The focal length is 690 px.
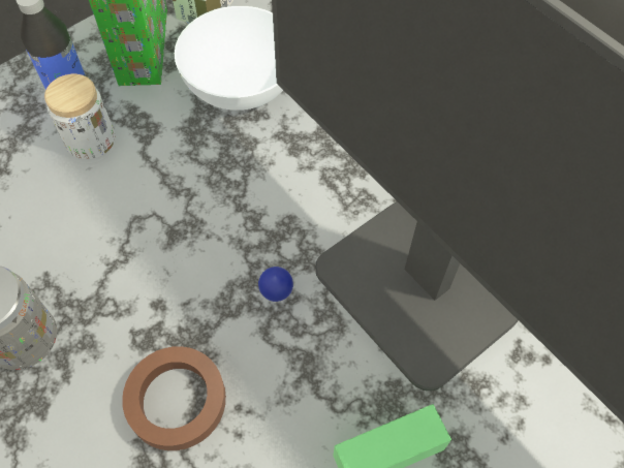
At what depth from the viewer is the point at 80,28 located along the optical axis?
109.1 cm

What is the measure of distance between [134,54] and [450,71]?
1.866 feet

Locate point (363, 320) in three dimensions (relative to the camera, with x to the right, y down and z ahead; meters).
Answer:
(0.062, 0.104, 0.835)

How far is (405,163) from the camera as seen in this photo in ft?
2.286

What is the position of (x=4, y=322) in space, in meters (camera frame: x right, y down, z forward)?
(-0.320, 0.093, 0.719)

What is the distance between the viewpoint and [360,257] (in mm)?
878

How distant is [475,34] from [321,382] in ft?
1.478

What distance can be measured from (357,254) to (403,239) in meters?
0.063

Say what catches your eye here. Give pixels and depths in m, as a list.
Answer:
- ball (275,283): 0.825 m
- block (391,447): 0.722 m
- bottle (47,39): 0.894 m

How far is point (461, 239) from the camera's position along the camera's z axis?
691 mm

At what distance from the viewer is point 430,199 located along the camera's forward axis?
0.697m

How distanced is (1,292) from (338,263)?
1.277 ft

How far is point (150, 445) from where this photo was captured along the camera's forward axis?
769 mm

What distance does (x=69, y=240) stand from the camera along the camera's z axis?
90.0 cm

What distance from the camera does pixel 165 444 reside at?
0.747 m
